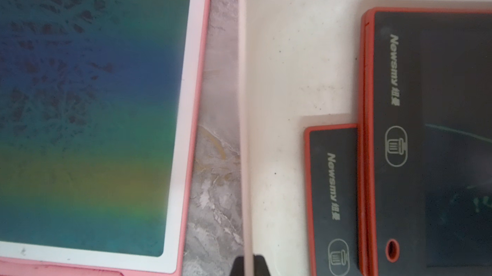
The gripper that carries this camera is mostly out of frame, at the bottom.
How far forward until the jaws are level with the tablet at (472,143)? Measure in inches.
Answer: About 2.1 inches, forward only.
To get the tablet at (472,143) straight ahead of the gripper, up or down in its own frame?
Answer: Move up.
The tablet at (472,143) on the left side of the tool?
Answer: Nope.
